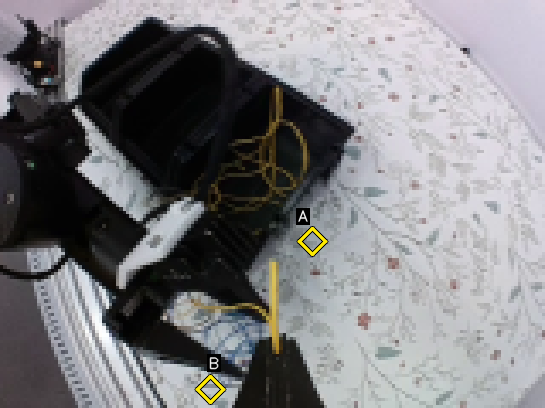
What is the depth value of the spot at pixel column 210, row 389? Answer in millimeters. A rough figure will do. around 278 millimeters
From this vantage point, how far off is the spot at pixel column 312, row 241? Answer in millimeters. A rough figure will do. around 328 millimeters
